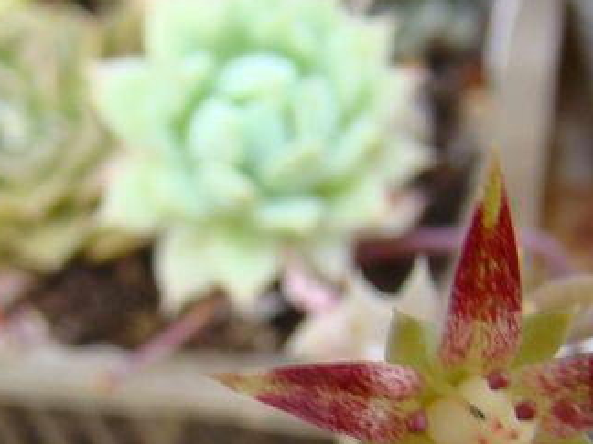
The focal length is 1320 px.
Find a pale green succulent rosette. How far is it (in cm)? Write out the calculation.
Pixel: (257, 136)
Opposite edges: (154, 267), (363, 19)
Size in the image = sqrt((363 - 154)**2 + (267 - 19)**2) = 324 px
Actual size ~ 5.2 cm
Depth = focal length * actual size / size in the image = 1320 * 5.2 / 324 = 21.2 cm
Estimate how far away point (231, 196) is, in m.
0.202
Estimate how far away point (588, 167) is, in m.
0.253
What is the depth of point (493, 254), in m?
0.118
